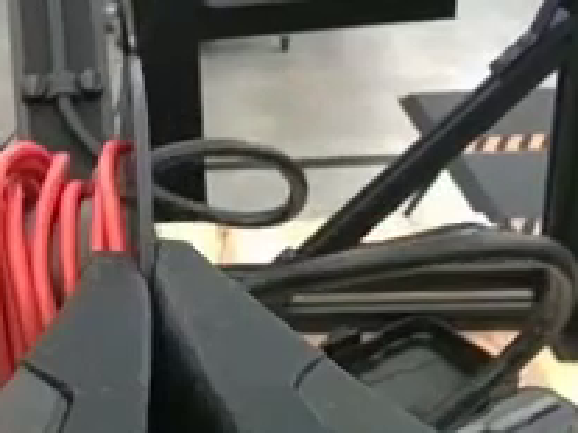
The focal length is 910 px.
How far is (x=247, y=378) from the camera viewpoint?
0.074 m

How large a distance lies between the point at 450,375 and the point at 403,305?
0.077m

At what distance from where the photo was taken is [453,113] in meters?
0.676

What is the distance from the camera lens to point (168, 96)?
1115mm

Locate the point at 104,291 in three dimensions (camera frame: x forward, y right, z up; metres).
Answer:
(0.089, -0.018, -0.008)

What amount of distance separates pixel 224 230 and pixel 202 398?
2.621 ft

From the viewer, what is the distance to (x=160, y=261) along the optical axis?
100mm

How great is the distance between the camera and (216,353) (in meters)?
0.078

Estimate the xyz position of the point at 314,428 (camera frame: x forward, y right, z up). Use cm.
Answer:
(6.6, 0.1, -1.5)

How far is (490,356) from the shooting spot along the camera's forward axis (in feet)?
2.253

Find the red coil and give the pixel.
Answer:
[57, 269]

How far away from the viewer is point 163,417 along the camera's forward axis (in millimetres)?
89

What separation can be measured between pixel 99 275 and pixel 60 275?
0.026 meters

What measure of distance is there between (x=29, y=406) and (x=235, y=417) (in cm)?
1.5

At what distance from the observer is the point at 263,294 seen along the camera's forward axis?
72.0 cm
